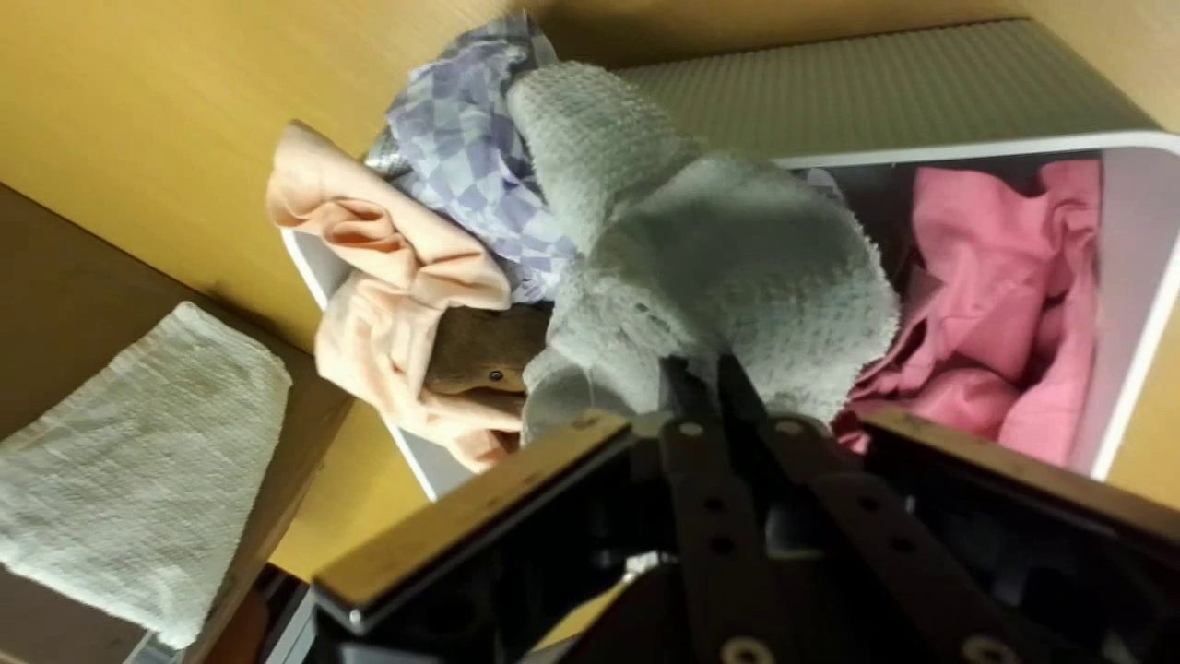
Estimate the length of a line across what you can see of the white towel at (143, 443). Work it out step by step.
Physical size ~ 24.8 cm
Edge pixels: (72, 597), (205, 312)
Size in pixels = sqrt((205 - 72)**2 + (597 - 312)**2) = 315 px
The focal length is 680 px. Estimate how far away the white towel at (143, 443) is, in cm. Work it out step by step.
Distance = focal length * physical size / size in pixels = 680 * 24.8 / 315 = 53.5 cm
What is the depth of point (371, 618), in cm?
8.0
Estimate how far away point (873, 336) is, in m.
0.17
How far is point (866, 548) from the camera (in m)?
0.09
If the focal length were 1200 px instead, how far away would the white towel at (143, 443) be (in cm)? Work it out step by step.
Distance = focal length * physical size / size in pixels = 1200 * 24.8 / 315 = 94.5 cm
